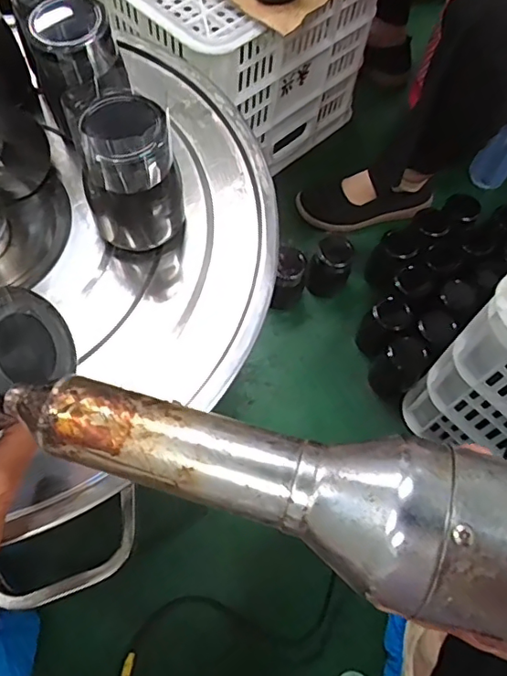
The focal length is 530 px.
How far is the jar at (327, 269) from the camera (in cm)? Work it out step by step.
Edge pixels: (339, 233), (322, 297)
True size ~ 10.6 cm
Size in pixels = sqrt((339 - 322)**2 + (297 - 233)**2) = 66 px
Distance = focal length * true size / size in pixels = 530 * 10.6 / 66 = 85.1 cm
